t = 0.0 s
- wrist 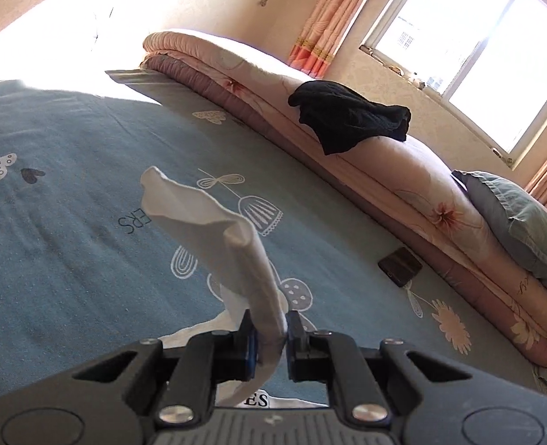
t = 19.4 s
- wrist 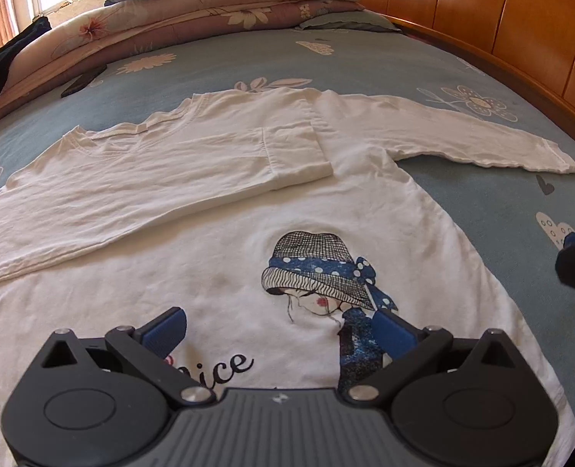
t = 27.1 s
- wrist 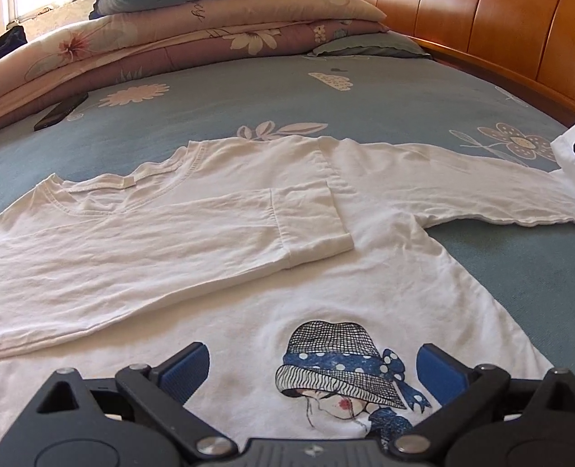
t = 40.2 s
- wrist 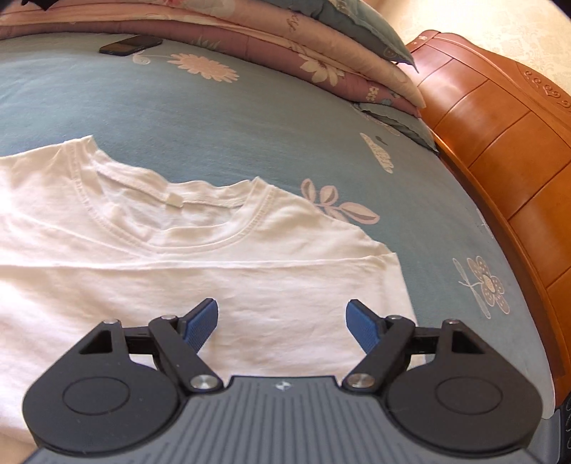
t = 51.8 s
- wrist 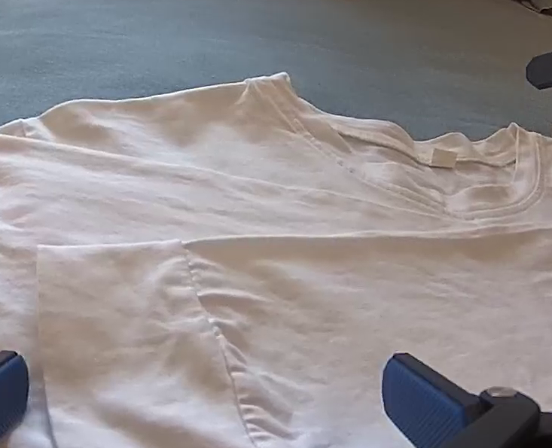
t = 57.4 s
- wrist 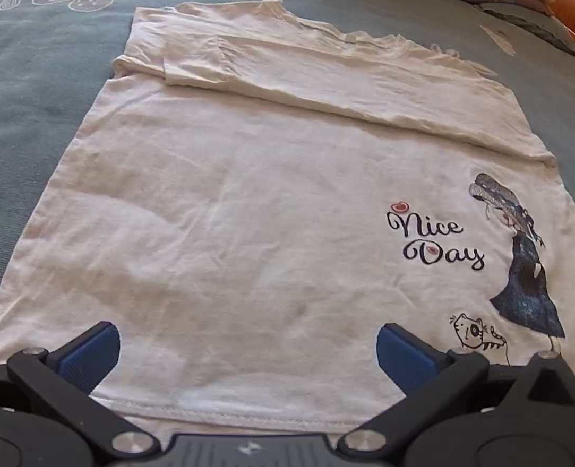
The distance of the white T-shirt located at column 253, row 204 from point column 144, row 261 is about 8 cm.
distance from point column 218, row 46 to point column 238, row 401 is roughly 31 cm
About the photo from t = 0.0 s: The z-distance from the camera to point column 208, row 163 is 63 cm.
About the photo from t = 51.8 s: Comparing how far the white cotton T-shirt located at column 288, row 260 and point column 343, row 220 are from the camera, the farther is point column 343, row 220.
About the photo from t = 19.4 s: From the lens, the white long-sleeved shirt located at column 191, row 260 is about 18 cm away.
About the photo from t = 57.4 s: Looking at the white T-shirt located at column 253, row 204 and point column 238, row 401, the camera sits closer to point column 238, row 401.
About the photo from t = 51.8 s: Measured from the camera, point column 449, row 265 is 24 cm away.
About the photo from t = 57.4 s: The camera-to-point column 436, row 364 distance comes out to 10 cm.
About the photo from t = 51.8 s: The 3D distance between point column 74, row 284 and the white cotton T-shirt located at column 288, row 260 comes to 8 cm.
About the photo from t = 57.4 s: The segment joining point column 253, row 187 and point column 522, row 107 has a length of 44 cm.
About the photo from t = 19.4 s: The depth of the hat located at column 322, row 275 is 17 cm.
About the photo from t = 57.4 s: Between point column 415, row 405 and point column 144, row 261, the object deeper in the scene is point column 144, row 261.
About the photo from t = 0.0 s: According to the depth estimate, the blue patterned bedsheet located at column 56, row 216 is 36 cm from the camera.
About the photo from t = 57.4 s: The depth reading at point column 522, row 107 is 46 cm.
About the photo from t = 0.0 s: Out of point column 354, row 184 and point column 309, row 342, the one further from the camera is point column 354, row 184.
